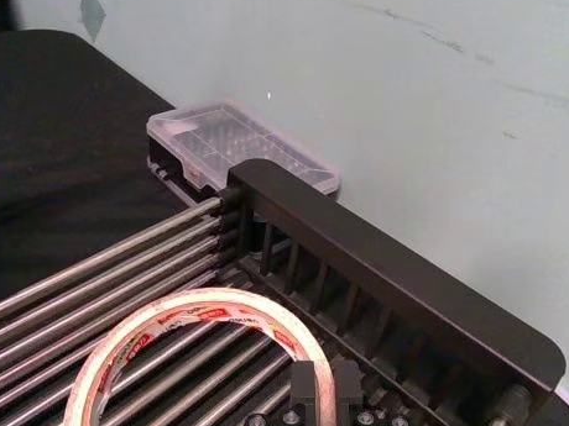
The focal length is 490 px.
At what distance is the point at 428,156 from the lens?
0.33 meters

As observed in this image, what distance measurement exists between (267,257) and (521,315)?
0.17 meters

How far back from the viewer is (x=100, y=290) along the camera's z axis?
27.0 cm

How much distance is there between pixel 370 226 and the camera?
282mm

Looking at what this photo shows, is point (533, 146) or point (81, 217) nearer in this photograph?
point (533, 146)

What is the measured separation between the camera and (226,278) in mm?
338

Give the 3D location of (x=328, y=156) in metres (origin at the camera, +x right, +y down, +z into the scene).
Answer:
(0.037, -0.047, 0.408)

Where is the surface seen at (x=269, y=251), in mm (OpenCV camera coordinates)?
(-10, 26, 325)

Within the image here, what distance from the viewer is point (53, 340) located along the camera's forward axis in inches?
10.24

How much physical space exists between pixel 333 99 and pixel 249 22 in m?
0.11

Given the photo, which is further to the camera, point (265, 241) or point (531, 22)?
point (265, 241)

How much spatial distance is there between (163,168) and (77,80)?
0.24 m

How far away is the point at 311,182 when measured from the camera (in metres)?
0.38

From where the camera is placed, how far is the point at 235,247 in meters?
0.34

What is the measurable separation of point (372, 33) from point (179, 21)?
252 millimetres

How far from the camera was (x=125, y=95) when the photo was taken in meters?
0.57

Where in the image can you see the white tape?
[142, 345]

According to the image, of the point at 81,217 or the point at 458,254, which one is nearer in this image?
the point at 458,254
